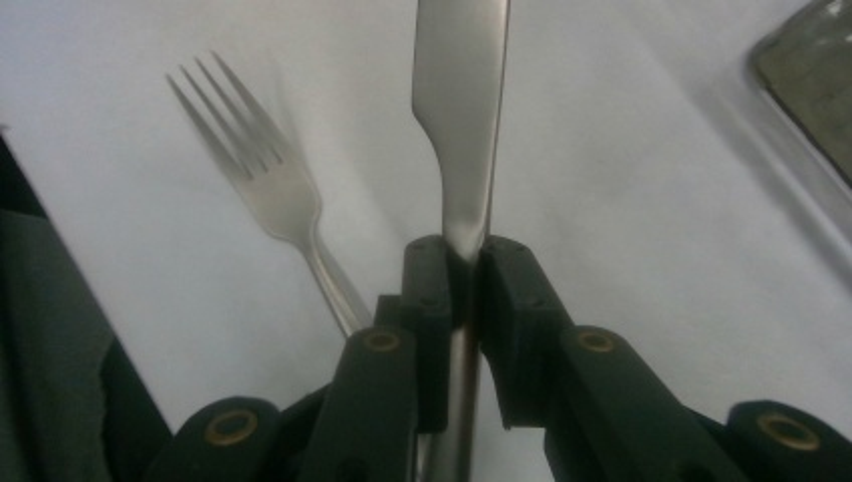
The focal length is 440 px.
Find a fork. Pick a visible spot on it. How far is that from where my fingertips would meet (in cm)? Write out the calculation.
Where the fingertips would meet: at (460, 266), depth ≈ 11.2 cm
Fork: at (262, 165), depth ≈ 15.7 cm
Forward = object depth - fingertip depth = 15.7 - 11.2 = 4.5 cm
Right of the fingertips ≈ -6.7 cm
Down from the fingertips ≈ -3.4 cm
Total distance = √(forward² + right² + down²) = √(4.5² + (-6.7)² + (-3.4)²) = 8.8 cm
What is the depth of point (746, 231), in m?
0.15
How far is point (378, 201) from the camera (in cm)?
15.6
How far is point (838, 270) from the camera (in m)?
0.15
